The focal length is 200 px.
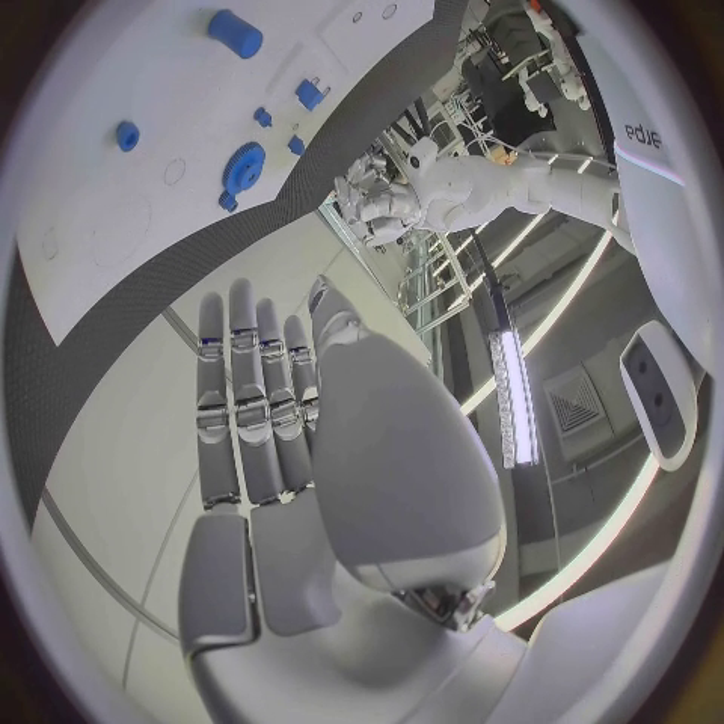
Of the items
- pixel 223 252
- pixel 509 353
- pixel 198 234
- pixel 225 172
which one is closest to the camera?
pixel 225 172

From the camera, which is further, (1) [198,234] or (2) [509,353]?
(2) [509,353]

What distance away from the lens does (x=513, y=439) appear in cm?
51.2

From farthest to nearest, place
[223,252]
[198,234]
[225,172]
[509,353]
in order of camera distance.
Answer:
[509,353], [223,252], [198,234], [225,172]

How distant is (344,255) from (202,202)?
1.248m

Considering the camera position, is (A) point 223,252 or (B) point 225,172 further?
(A) point 223,252

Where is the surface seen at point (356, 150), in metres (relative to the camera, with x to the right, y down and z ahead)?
(0.006, -0.516, 0.492)

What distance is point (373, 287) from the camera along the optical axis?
4.689 ft

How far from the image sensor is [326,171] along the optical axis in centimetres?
47.0

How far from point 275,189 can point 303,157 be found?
76 millimetres

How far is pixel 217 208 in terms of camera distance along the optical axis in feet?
0.728

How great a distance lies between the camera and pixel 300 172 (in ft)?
1.195

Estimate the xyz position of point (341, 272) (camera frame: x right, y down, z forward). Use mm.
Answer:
(-92, -506, 1371)

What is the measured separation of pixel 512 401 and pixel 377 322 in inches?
41.67

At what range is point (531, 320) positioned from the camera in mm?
2474

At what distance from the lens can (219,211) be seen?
0.230 m

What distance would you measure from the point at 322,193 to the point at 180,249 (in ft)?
1.842

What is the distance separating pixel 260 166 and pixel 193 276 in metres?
0.215

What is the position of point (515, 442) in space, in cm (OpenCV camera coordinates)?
(49.9, 19.9, 50.5)

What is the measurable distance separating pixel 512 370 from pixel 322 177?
77.2cm

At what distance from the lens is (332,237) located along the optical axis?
51.05 inches

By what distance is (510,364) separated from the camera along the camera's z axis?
0.581 metres
